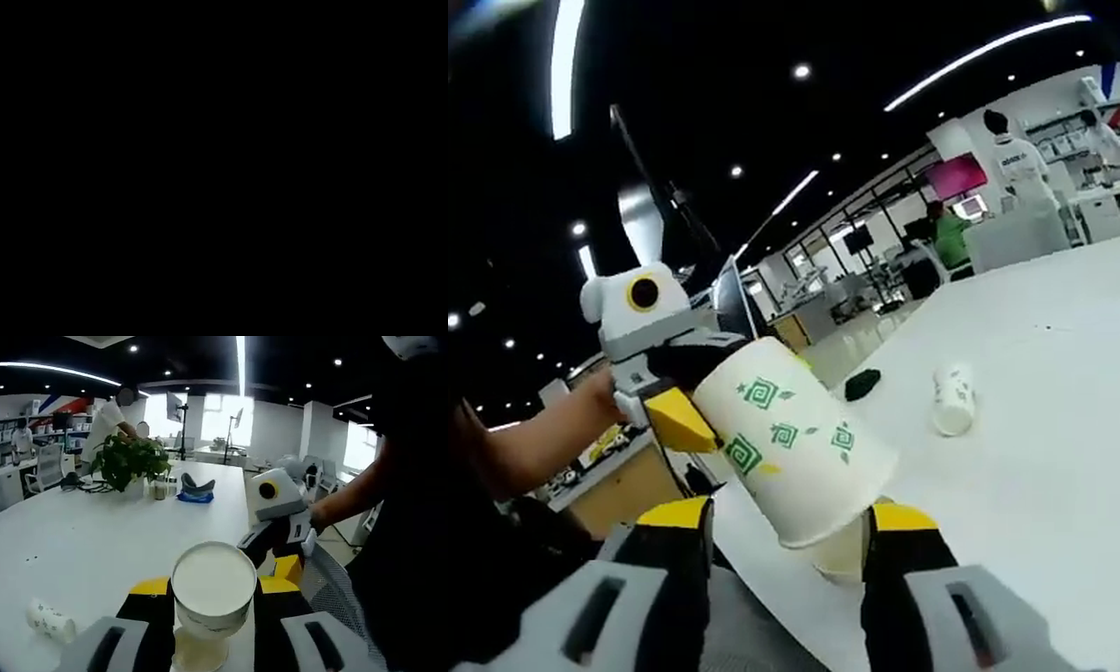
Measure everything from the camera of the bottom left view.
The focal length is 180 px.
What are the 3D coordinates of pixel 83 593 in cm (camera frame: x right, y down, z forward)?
(-30.6, 20.7, 26.0)

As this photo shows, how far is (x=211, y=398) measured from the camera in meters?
4.920

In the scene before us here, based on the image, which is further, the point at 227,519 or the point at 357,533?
the point at 357,533

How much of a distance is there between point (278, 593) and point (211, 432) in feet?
18.334

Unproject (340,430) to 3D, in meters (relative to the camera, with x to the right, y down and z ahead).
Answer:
(3.502, -2.124, 4.083)

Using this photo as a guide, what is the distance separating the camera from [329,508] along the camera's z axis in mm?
283

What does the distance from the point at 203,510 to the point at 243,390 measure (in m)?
4.874

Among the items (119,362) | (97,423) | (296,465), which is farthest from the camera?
(119,362)

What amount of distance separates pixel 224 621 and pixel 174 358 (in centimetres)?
473.5

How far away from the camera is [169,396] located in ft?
5.896

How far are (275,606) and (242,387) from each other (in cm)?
510.8

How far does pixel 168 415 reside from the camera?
73.02 inches

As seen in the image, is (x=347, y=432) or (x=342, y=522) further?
(x=347, y=432)

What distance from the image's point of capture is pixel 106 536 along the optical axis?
1.566ft

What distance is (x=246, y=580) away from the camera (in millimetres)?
99

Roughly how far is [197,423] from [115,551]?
5417mm

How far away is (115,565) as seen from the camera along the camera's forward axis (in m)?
0.375

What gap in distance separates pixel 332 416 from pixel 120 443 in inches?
212.52

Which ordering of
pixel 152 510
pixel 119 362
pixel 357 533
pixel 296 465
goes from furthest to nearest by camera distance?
1. pixel 119 362
2. pixel 357 533
3. pixel 152 510
4. pixel 296 465

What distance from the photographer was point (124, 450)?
67.2 centimetres

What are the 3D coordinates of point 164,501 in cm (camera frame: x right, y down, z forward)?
(-28.6, -1.1, 82.2)

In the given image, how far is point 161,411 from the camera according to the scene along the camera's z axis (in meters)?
4.913

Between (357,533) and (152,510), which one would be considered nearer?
(152,510)
